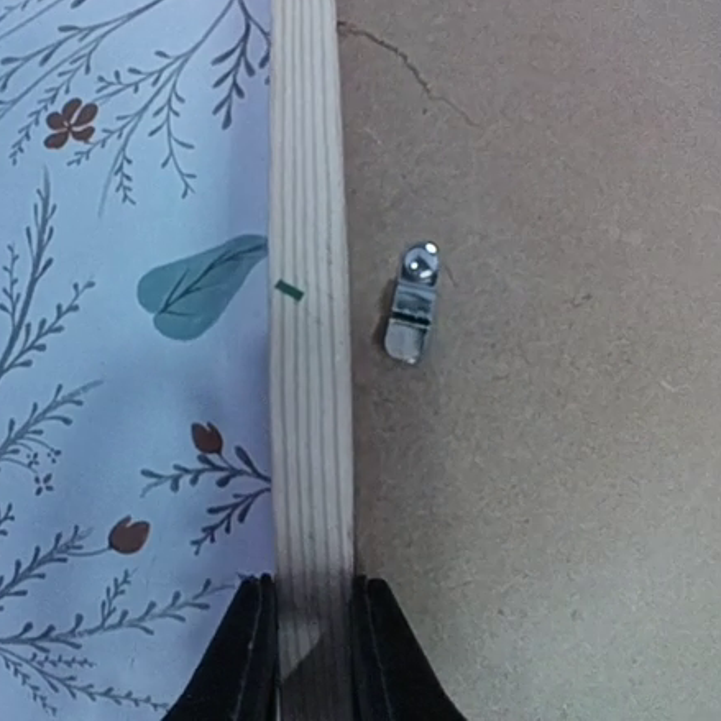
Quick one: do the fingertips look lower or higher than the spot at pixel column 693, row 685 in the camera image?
Higher.
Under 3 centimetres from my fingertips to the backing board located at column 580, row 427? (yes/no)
No.
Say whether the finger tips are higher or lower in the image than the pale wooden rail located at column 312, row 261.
Lower.
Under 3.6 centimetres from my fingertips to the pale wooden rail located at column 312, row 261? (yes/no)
No.
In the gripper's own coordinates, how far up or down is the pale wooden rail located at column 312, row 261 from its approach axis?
Up 5.2 centimetres.
